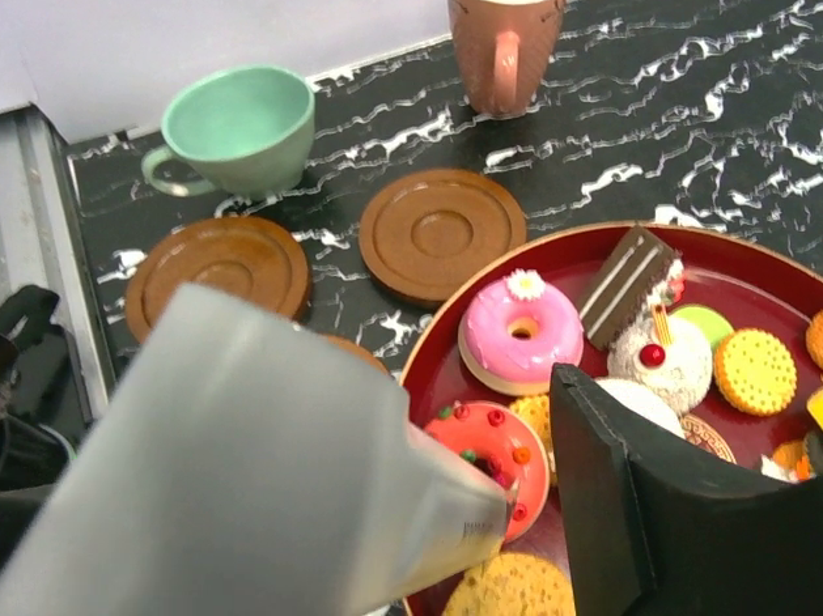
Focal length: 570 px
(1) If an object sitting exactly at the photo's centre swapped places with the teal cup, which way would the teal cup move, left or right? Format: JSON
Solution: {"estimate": "right"}
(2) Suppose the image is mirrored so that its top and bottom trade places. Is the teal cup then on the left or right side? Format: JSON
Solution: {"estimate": "left"}
